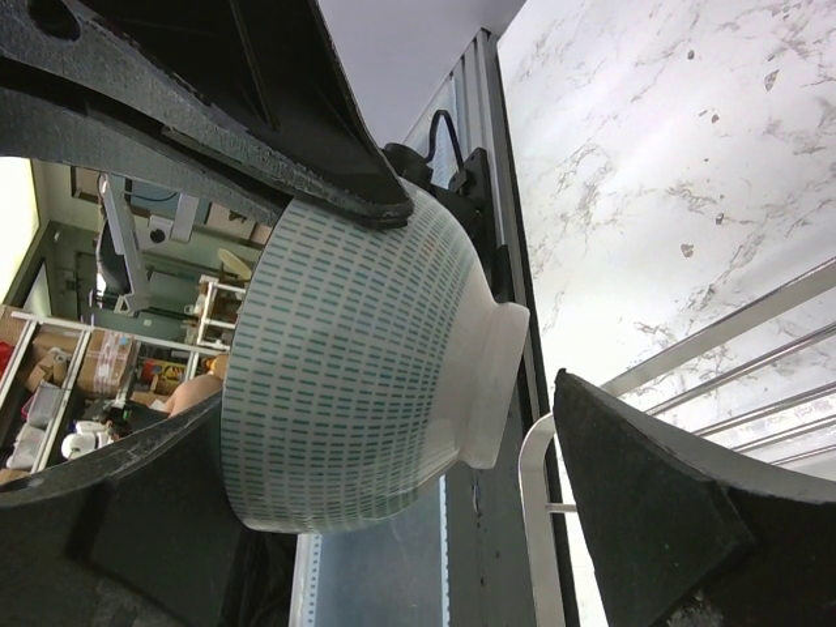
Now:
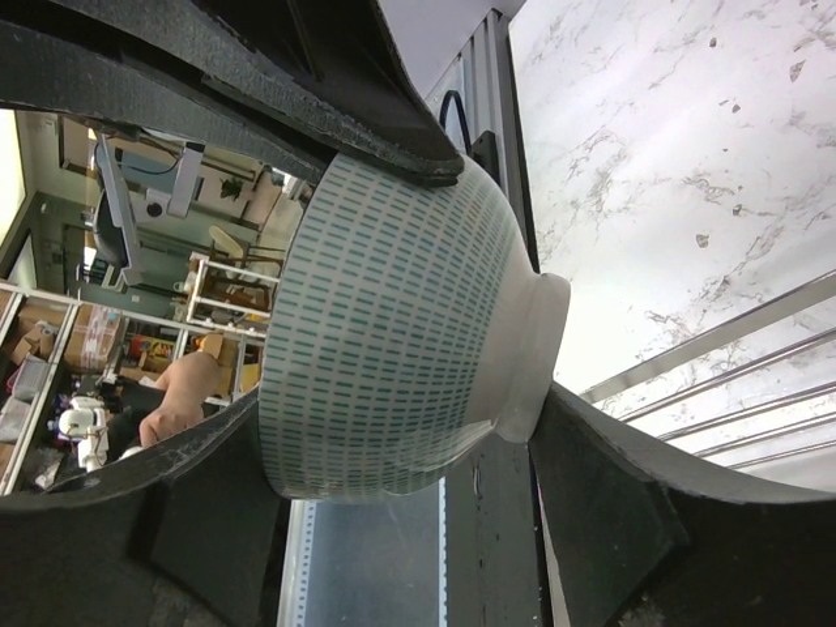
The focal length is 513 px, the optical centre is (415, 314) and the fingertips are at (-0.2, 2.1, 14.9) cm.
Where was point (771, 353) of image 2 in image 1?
[756, 361]
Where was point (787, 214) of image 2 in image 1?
[767, 222]
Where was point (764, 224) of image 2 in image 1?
[746, 232]
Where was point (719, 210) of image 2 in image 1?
[702, 220]
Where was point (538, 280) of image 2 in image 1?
[496, 310]
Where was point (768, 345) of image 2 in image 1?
[754, 353]
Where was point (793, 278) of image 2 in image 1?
[774, 285]
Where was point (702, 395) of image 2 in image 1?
[689, 403]
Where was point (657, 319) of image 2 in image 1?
[646, 330]
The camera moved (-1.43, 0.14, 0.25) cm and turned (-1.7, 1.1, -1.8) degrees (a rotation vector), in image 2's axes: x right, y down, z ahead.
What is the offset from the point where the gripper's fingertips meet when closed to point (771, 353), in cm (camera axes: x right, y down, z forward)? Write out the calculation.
Same point in image 1: (756, 361)
Lens distortion: small
Without the rotation = (756, 361) rotated by (1.7, -1.1, 1.8) degrees = (740, 356)
Disparity in x = 740 - 771 = -31 px
Pixels from centre = 740 - 415 = 325 px
Depth = (focal length * move right - pixels from centre * move ahead) / disparity = (513 * (-1.43) - 325 * 0.25) / (-31) = (-733.59 - 81.25) / (-31) = -814.84 / (-31) = 26.3 cm
Right of the camera ~ 18.5 cm
Down from the camera ~ 2.0 cm
Offset = (right, down, depth) - fingertips = (18.5, 2.0, 26.3) - (-0.2, 2.1, 14.9) = (18.7, -0.1, 11.4) cm
Between the fingers? no
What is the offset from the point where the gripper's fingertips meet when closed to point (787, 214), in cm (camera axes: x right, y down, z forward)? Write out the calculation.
Same point in image 1: (767, 222)
Lens distortion: small
Without the rotation = (767, 222) rotated by (1.7, -1.1, 1.8) degrees = (757, 218)
Disparity in x = 757 - 787 = -30 px
Pixels from centre = 757 - 415 = 342 px
Depth = (focal length * move right - pixels from centre * move ahead) / disparity = (513 * (-1.43) - 342 * 0.25) / (-30) = (-733.59 - 85.5) / (-30) = -819.09 / (-30) = 27.3 cm
Right of the camera ~ 20.0 cm
Down from the camera ~ -5.4 cm
Offset = (right, down, depth) - fingertips = (20.0, -5.4, 27.3) - (-0.2, 2.1, 14.9) = (20.2, -7.5, 12.4) cm
Between the fingers? no
